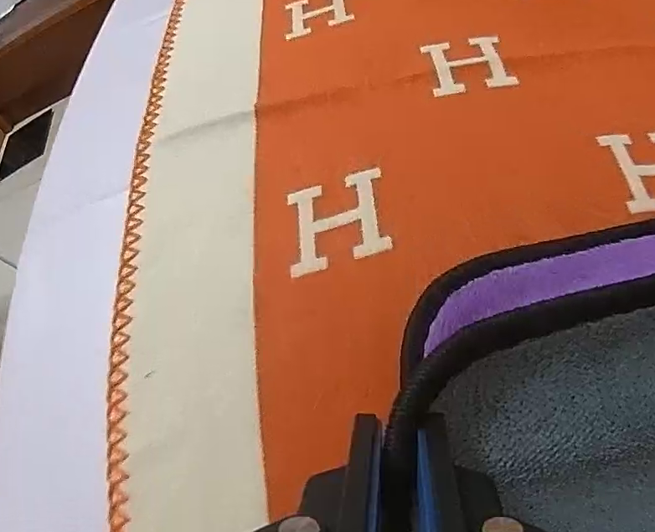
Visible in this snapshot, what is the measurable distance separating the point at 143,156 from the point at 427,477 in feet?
0.865

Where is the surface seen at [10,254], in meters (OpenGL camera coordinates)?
(-1.054, 0.055, -1.477)

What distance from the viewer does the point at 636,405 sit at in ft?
0.455

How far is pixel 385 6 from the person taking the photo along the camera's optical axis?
0.305 metres

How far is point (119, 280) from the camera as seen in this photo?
0.253 m

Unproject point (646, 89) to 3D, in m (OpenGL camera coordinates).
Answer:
(0.164, 0.097, -0.222)

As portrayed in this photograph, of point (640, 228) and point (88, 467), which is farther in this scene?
point (88, 467)

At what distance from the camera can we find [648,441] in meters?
0.133

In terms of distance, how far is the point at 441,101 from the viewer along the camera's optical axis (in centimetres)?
25.0

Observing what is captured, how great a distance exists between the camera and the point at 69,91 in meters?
1.808

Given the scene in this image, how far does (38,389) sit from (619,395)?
265 mm

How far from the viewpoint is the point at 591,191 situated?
0.668 ft

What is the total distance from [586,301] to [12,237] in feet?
5.889

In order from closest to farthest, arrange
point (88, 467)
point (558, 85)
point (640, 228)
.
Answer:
point (640, 228)
point (88, 467)
point (558, 85)

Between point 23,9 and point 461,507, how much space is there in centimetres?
235.0

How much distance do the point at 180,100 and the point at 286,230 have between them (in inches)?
5.45

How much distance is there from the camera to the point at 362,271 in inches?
8.49

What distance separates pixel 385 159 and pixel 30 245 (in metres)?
0.228

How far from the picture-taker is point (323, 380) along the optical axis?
0.197m

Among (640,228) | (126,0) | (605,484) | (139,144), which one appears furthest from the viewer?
(126,0)

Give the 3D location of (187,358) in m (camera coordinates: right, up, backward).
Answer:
(-0.062, -0.040, -0.220)

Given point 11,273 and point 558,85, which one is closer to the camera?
point 558,85

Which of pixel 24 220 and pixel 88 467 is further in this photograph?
pixel 24 220
